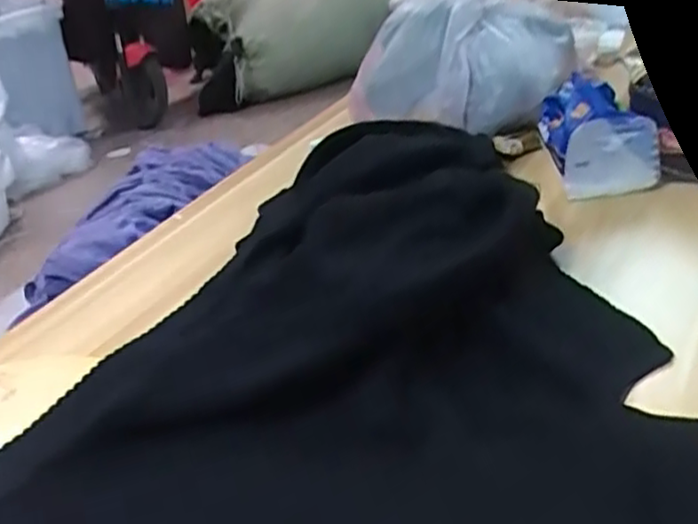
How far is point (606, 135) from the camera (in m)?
0.68
